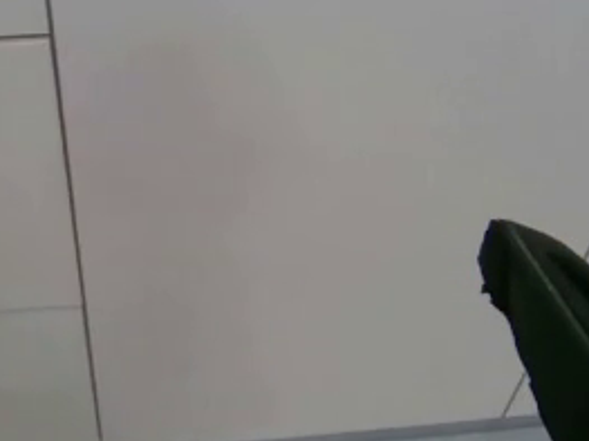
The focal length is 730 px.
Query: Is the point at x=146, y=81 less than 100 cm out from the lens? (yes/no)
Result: yes
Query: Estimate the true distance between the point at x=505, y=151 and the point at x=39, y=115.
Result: 33.0 cm
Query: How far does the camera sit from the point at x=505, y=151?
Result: 56.1 cm
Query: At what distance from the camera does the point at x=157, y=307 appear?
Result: 59.2 cm
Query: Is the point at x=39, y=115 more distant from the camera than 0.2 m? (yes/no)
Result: yes
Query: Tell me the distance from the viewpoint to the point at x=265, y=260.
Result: 58.7 cm
